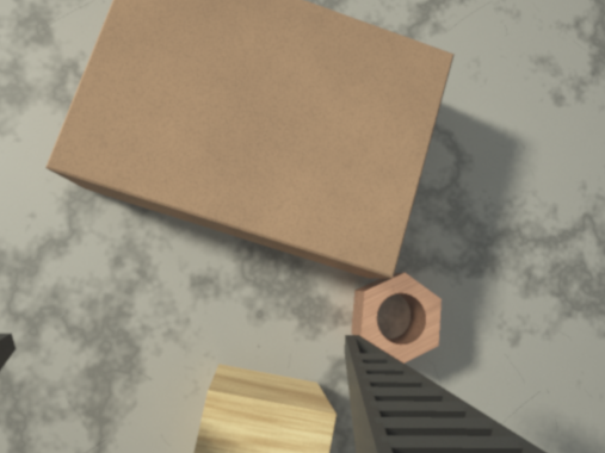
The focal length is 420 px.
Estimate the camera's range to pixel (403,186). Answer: 6.1 in
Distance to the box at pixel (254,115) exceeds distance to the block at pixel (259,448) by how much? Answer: 0.8 in
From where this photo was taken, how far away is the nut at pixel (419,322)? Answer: 6.9 in
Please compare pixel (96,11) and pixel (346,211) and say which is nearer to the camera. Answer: pixel (346,211)
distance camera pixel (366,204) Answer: 6.0 in
